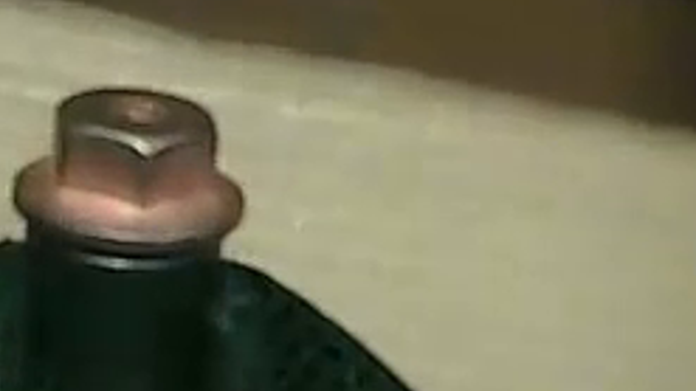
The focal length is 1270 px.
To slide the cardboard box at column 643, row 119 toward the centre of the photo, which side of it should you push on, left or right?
right

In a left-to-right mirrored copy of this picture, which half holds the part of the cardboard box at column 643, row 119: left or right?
left

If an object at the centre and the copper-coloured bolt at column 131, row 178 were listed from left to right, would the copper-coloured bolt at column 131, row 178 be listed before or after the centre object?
before

